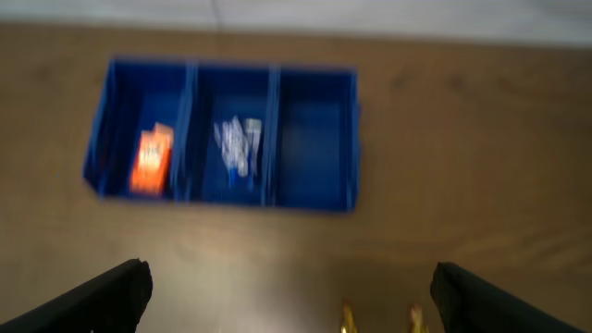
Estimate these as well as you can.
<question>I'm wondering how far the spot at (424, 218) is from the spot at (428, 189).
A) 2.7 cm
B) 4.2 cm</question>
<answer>B</answer>
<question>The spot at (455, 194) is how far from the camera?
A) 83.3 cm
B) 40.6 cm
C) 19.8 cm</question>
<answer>B</answer>
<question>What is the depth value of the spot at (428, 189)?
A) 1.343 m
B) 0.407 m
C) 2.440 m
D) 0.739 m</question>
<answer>B</answer>
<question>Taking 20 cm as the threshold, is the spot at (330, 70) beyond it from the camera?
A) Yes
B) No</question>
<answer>A</answer>
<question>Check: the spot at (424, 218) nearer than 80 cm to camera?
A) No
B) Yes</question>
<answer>B</answer>
